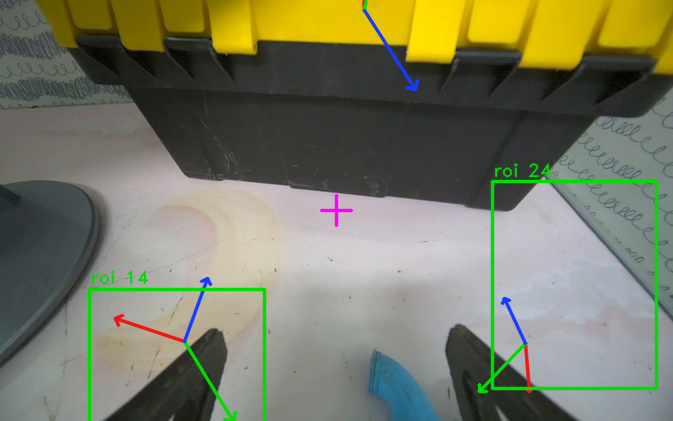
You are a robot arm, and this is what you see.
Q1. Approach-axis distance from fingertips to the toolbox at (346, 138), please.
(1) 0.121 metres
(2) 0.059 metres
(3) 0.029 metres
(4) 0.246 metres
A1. 1

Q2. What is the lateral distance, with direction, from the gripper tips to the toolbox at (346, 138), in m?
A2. right by 0.008 metres

